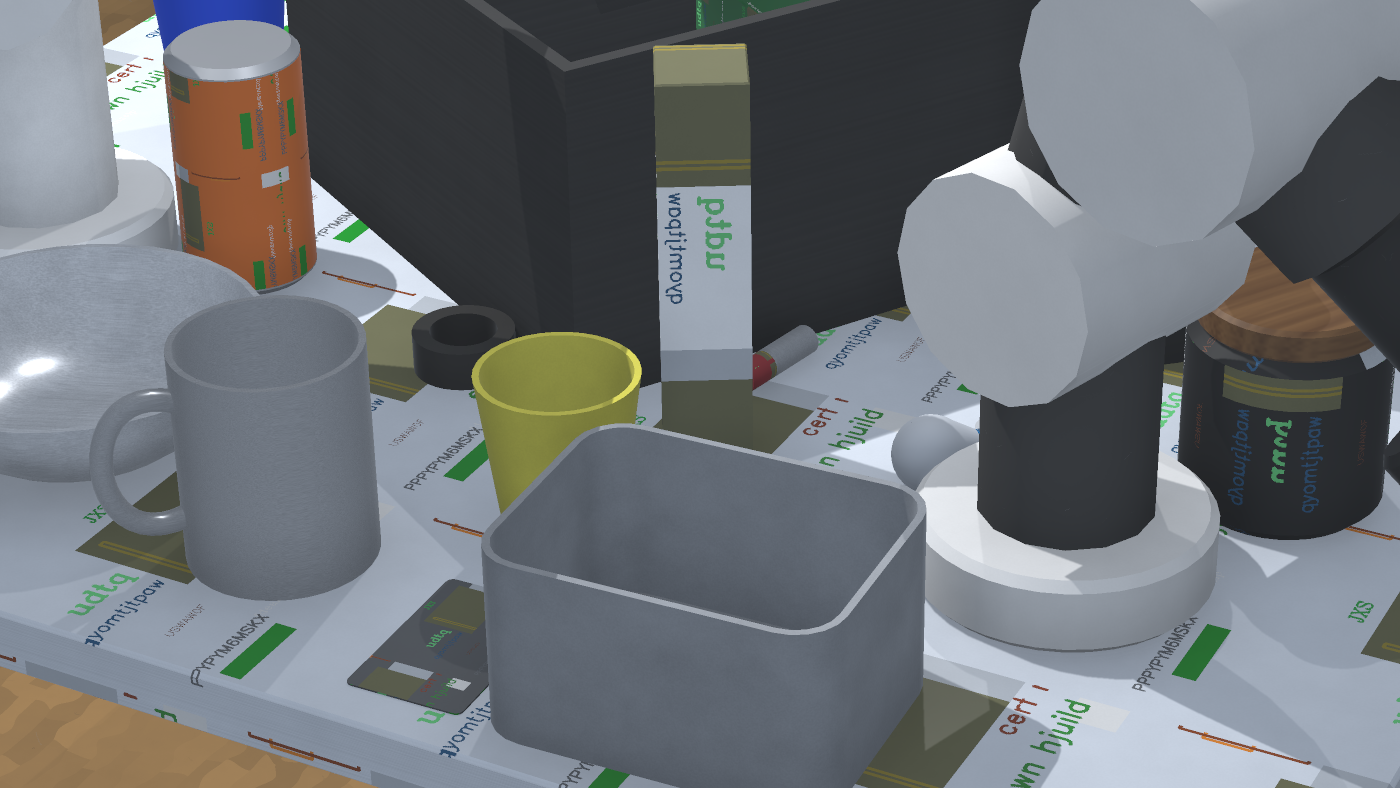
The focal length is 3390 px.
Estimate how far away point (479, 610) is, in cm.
141.9
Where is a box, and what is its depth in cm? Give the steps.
Pixel: (704, 240)
Edges: (658, 248), (750, 246)
Size in the image = sqrt((750 - 658)^2 + (248 - 246)^2) = 92 px
Physical size ≈ 4.0 cm
Depth = focal length * physical size / size in the image = 3390 * 4.0 / 92 = 147.4 cm
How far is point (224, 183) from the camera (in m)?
1.632
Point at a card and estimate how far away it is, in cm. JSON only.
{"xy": [434, 653], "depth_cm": 139.2}
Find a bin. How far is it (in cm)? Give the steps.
Pixel: (695, 663)
Edges: (482, 565), (922, 665)
Size in the image = sqrt((922 - 482)^2 + (665 - 565)^2) = 451 px
Physical size ≈ 18.3 cm
Depth = focal length * physical size / size in the image = 3390 * 18.3 / 451 = 137.6 cm
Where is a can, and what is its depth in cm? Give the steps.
Pixel: (242, 150)
Edges: (173, 163), (308, 152)
Size in the image = sqrt((308 - 173)^2 + (163 - 152)^2) = 135 px
Physical size ≈ 6.6 cm
Depth = focal length * physical size / size in the image = 3390 * 6.6 / 135 = 165.7 cm
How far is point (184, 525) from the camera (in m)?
1.438
